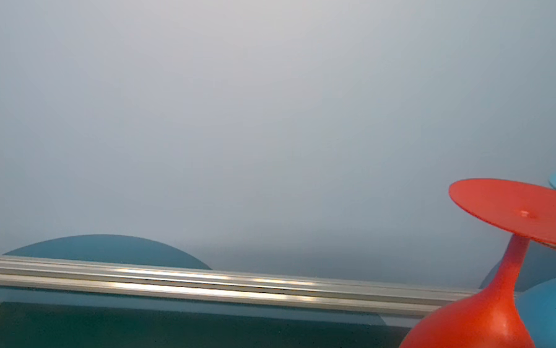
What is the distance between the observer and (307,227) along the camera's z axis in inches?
24.72

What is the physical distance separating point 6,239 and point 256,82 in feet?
1.326

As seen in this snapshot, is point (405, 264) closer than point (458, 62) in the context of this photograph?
No

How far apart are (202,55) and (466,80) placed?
32.6 centimetres

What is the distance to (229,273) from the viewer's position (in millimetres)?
599

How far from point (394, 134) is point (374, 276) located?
0.204m

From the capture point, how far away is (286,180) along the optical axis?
0.594 metres

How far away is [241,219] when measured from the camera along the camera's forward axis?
0.599m

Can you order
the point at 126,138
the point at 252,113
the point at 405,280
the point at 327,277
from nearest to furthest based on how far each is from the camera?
the point at 126,138
the point at 252,113
the point at 327,277
the point at 405,280

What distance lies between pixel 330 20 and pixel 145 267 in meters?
0.379

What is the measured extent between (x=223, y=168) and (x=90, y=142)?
0.180 m

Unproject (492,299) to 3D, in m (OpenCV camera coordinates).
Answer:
(0.111, 0.064, 0.276)

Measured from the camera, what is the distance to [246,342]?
59.5 centimetres

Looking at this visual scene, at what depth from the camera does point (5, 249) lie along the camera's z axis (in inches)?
20.63

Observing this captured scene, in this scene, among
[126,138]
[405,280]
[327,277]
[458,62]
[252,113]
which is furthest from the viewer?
[405,280]

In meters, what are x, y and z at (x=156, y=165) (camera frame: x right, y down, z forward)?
(-0.163, -0.008, 0.538)

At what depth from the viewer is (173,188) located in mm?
556

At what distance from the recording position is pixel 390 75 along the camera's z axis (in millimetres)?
577

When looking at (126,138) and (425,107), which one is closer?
(126,138)

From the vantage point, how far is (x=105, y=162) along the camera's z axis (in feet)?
1.702

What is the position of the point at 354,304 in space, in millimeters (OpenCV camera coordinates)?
(95, 170, 635)

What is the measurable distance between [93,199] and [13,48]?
0.210 meters
